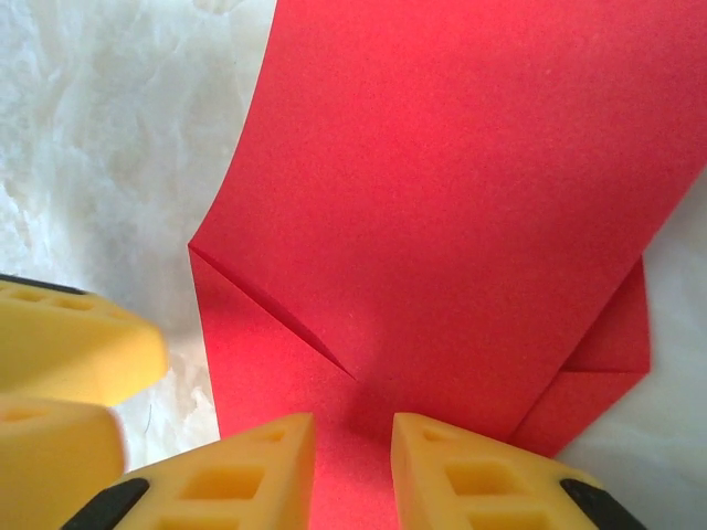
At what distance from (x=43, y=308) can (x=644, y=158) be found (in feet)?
0.427

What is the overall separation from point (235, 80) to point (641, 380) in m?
0.117

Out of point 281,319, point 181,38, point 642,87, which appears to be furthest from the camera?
point 181,38

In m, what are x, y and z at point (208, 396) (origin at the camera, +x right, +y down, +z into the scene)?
(-0.046, 0.040, 0.137)

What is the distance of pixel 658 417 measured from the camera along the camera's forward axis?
0.067 m

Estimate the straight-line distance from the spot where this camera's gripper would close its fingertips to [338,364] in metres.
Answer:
0.015

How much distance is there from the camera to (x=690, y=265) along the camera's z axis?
0.063 meters

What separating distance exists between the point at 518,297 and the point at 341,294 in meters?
0.039

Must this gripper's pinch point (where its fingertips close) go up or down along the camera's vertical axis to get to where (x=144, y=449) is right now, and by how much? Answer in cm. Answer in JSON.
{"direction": "down", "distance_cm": 3.3}

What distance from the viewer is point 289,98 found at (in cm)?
10.4

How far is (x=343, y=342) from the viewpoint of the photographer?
0.321 feet

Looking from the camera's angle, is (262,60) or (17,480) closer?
(17,480)

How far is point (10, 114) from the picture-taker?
0.734 ft

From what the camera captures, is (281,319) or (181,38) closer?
(281,319)

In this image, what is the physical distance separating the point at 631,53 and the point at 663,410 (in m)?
0.054

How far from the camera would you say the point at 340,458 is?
4.01 inches

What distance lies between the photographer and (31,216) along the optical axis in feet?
0.706

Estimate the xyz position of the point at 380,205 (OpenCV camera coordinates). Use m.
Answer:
(0.005, -0.013, 0.090)

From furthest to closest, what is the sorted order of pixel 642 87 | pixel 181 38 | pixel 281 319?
pixel 181 38 → pixel 281 319 → pixel 642 87

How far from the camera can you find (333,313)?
0.099 metres

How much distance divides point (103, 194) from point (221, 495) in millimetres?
142

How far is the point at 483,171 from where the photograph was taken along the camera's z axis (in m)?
0.076

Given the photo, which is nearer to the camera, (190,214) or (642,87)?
(642,87)

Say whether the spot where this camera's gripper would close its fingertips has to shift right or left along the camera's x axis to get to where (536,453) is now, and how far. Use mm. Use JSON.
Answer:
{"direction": "right", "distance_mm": 31}

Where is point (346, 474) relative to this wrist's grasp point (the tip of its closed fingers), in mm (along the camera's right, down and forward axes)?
(-2, 13, 8)

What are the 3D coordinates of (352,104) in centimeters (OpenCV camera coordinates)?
(0.0, -3.5, 9.2)

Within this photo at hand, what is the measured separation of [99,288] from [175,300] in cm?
5.5
